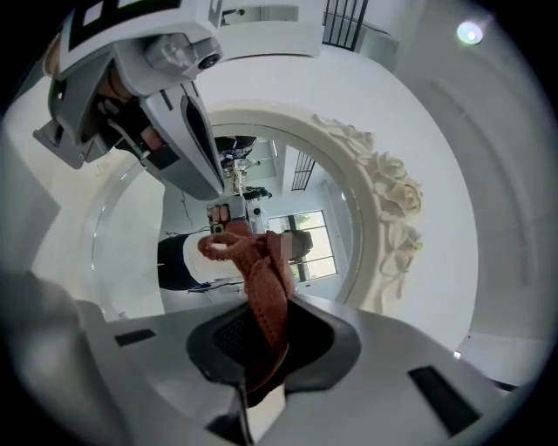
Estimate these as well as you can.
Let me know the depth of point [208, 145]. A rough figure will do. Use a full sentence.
Point [208, 145] is at a depth of 9 cm.
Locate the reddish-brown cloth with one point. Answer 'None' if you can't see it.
[261, 270]
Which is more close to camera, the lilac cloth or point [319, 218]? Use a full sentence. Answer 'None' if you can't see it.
None
